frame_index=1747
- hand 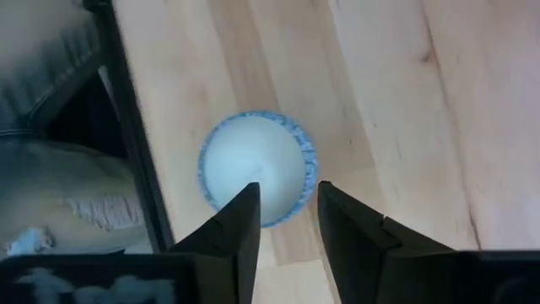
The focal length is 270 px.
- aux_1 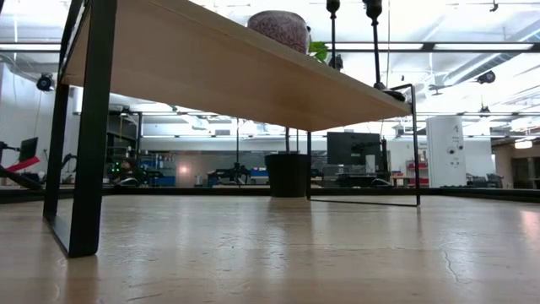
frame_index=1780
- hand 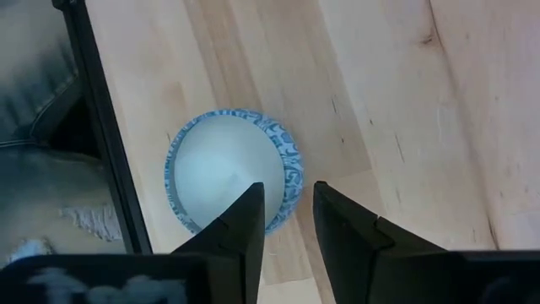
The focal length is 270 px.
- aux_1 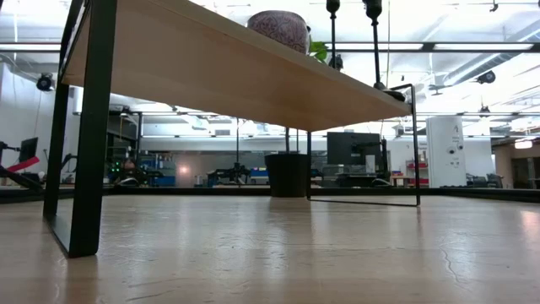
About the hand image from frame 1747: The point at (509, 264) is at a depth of 0.035 m.
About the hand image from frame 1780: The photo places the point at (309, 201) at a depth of 0.142 m.
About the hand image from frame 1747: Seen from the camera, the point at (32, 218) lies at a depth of 0.447 m.
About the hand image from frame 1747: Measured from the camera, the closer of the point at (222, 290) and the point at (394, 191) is the point at (222, 290).
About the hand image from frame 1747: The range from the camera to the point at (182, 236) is 0.188 m.
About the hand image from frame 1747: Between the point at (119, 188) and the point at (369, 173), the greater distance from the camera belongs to the point at (119, 188).
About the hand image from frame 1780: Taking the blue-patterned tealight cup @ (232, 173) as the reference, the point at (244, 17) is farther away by 0.027 m.
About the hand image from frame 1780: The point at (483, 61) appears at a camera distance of 0.118 m.
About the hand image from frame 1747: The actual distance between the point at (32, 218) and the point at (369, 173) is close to 0.541 m.
